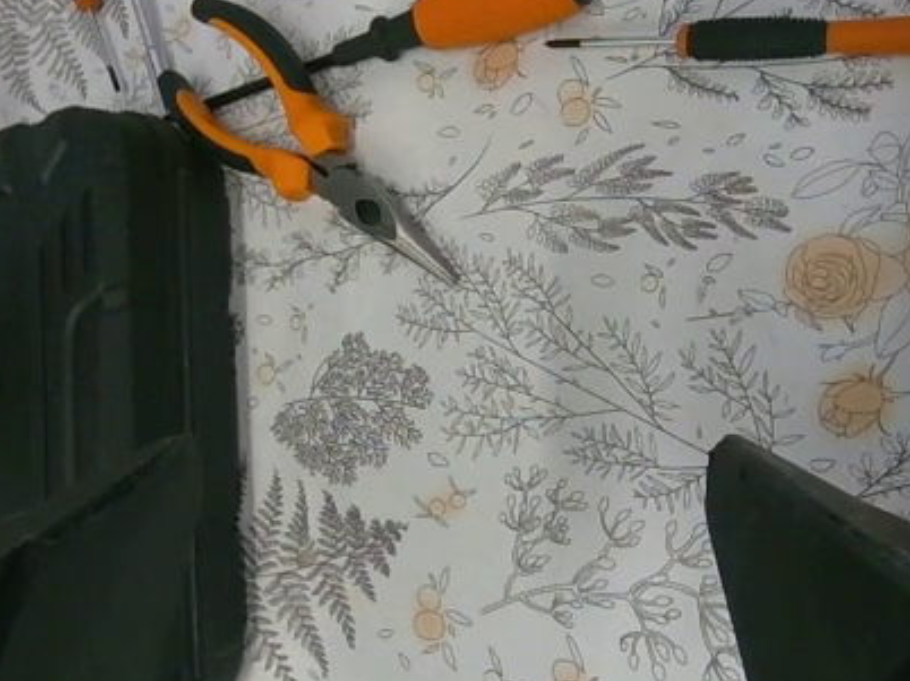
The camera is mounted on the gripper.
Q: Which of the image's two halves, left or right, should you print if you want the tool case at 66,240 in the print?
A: Left
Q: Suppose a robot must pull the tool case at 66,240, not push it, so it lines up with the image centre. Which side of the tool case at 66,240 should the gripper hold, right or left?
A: Right
